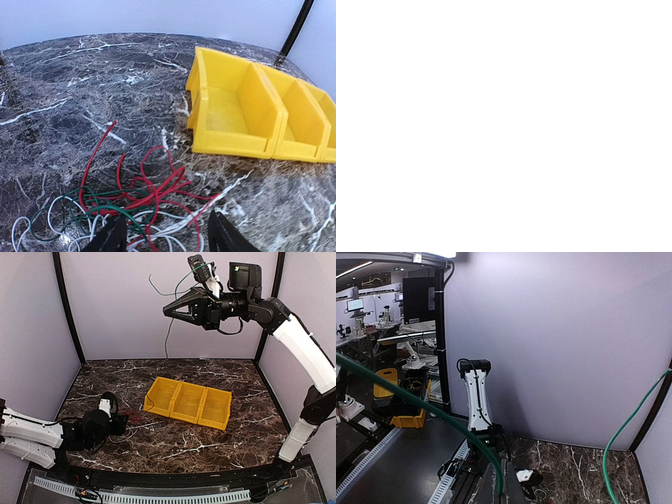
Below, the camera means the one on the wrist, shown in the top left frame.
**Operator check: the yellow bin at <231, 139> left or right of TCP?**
right

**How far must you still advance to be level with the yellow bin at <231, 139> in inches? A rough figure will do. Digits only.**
5

